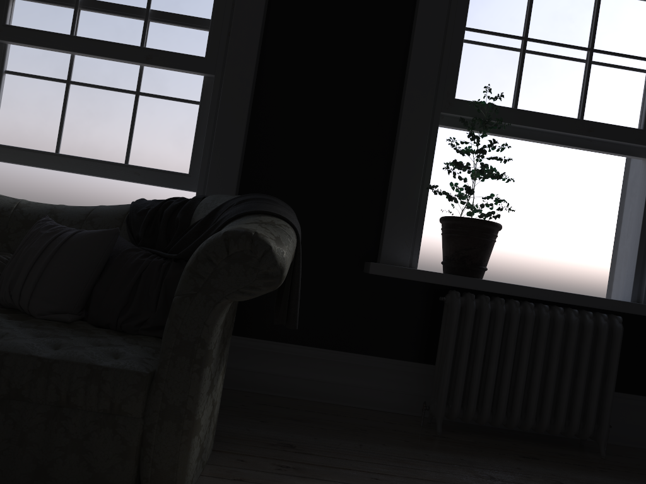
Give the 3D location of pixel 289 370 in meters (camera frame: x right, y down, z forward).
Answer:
(-0.21, 0.74, 3.51)

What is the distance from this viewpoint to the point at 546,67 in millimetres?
3524

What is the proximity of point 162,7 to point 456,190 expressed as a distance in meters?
2.14

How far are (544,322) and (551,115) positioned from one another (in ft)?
4.29

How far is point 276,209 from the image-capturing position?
2.27m

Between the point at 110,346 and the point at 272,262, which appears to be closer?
the point at 272,262

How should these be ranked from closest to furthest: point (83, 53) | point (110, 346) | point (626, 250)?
point (110, 346), point (83, 53), point (626, 250)

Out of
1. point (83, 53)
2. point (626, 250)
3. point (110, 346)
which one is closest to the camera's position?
point (110, 346)

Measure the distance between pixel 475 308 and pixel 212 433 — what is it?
1673 mm

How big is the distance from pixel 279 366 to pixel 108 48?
7.26 ft

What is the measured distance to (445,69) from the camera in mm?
3473

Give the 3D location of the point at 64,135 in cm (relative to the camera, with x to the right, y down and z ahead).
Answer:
(-160, -73, 346)

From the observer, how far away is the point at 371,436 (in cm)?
294

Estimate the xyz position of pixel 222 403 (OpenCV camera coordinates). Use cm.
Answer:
(-57, 84, 314)

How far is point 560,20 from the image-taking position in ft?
11.6

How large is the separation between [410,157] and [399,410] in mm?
1582

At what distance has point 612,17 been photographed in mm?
3545

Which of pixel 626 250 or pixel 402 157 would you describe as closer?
pixel 402 157

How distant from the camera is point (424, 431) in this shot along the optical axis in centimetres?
320

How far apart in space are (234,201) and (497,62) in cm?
204

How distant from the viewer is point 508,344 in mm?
3216

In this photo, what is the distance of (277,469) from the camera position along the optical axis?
230 centimetres

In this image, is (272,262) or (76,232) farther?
(76,232)
